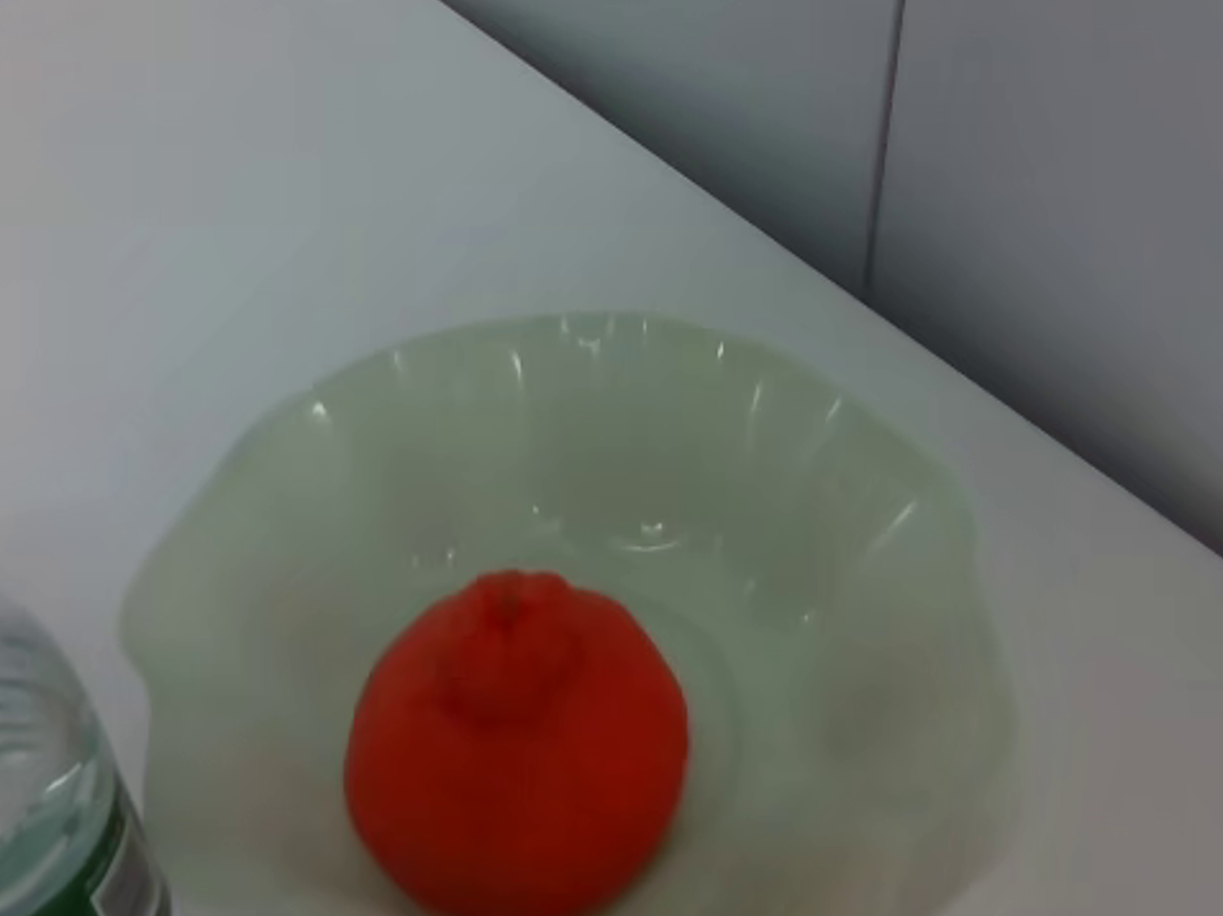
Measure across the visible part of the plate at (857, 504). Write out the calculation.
True size ≈ 22.8 cm
Edges: (124, 638), (996, 638)
Size in the image = 996 - 124 = 872 px
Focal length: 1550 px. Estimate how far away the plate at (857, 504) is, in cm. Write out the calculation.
Depth = focal length * true size / size in the image = 1550 * 22.8 / 872 = 40.5 cm
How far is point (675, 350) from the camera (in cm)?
45.4
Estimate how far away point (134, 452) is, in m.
0.502
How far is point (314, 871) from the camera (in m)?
0.378
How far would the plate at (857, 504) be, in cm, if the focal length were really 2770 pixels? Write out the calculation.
Depth = focal length * true size / size in the image = 2770 * 22.8 / 872 = 72.4 cm
